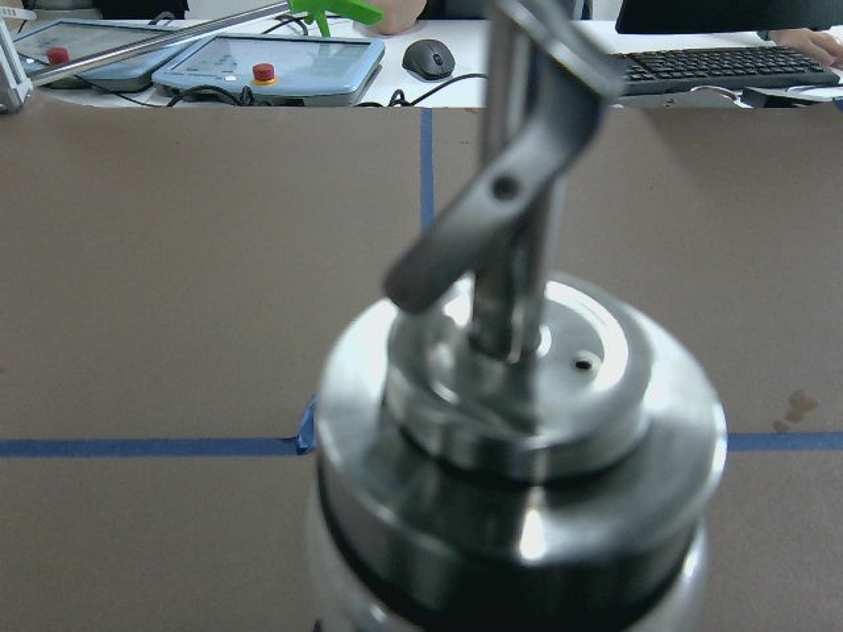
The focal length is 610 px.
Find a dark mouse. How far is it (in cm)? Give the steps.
Pixel: (428, 58)
Edge pixels: (403, 59), (453, 59)
Span in the image = 453 - 403 = 50 px
Actual span ~ 7.9 cm
Depth = focal length * actual span / span in the image = 610 * 7.9 / 50 = 96.4 cm
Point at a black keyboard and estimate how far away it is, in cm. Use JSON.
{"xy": [761, 66], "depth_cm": 94.2}
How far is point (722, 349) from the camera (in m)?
0.34
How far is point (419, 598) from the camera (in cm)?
12.7
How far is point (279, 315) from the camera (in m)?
0.35
